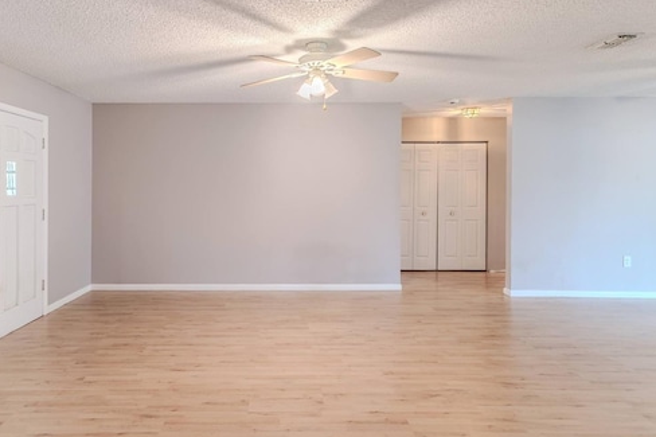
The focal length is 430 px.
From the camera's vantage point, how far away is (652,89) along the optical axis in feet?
15.1

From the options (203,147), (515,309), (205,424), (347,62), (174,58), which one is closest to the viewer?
(205,424)

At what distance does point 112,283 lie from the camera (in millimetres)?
5688

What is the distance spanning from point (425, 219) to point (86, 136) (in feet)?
16.3

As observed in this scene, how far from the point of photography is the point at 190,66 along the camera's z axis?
3793 millimetres

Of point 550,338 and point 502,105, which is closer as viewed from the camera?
point 550,338

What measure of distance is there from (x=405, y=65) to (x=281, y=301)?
116 inches

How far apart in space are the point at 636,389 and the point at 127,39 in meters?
4.25

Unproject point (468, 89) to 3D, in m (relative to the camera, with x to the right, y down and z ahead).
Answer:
(1.57, -1.45, 4.71)

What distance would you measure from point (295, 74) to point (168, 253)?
10.5 feet

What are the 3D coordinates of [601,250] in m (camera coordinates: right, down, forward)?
(3.38, 0.39, 5.24)

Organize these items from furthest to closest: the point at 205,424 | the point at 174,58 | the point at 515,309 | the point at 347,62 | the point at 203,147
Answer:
the point at 203,147, the point at 515,309, the point at 174,58, the point at 347,62, the point at 205,424

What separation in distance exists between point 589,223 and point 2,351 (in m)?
6.14

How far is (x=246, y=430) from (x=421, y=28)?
8.76 feet

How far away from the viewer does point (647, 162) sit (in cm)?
514

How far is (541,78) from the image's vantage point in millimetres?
4185

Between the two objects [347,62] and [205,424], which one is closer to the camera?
[205,424]

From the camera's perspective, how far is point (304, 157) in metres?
5.57

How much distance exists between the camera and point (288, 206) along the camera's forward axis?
5.61 m

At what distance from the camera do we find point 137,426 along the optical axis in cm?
244

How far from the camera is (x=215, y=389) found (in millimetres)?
2884

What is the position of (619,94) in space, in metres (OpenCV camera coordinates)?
(3.45, -1.47, 4.95)

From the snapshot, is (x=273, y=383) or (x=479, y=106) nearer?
(x=273, y=383)
